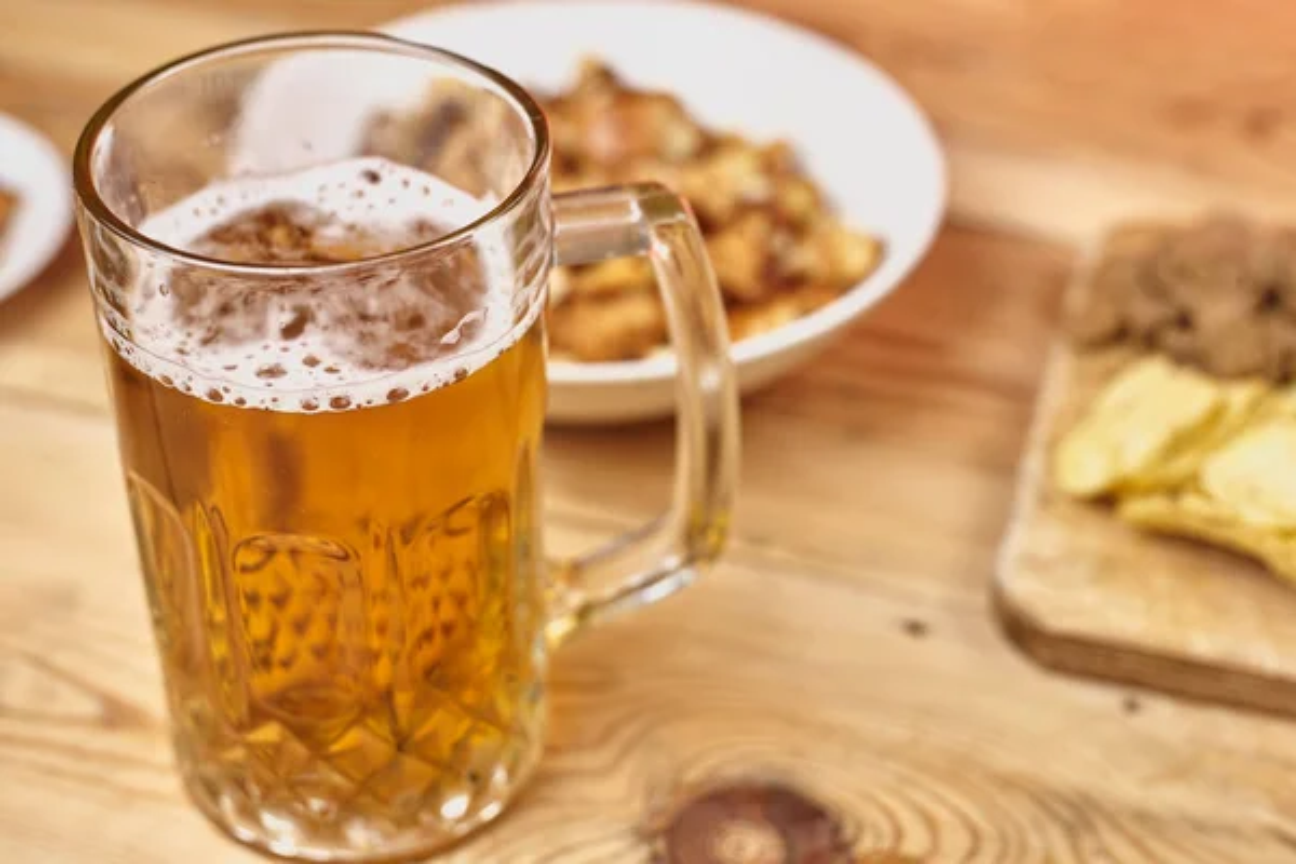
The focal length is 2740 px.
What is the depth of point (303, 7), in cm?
91.5
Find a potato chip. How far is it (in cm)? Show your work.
Location: (1135, 426)
Opposite edges: (1057, 482), (1204, 376)
Apparent size = √((1204 − 1057)² + (482 − 376)²) = 181 px
Actual size ≈ 4.2 cm
Depth = focal length × actual size / apparent size = 2740 × 4.2 / 181 = 63.6 cm
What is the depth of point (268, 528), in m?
0.510
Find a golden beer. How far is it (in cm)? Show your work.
Location: (342, 543)
Opposite edges: (290, 212), (387, 828)
Apparent size = √((387 − 290)² + (828 − 212)²) = 624 px
Actual size ≈ 11.9 cm
Depth = focal length × actual size / apparent size = 2740 × 11.9 / 624 = 52.3 cm
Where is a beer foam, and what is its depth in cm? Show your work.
Location: (322, 309)
Opposite edges: (102, 318), (538, 292)
Apparent size = √((538 − 102)² + (318 − 292)²) = 437 px
Actual size ≈ 7.9 cm
Depth = focal length × actual size / apparent size = 2740 × 7.9 / 437 = 49.5 cm
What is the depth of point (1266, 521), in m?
0.603
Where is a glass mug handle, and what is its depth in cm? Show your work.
Location: (696, 405)
Opposite edges: (657, 184), (657, 599)
Apparent size = 599 − 184 = 415 px
Actual size ≈ 8.4 cm
Depth = focal length × actual size / apparent size = 2740 × 8.4 / 415 = 55.5 cm
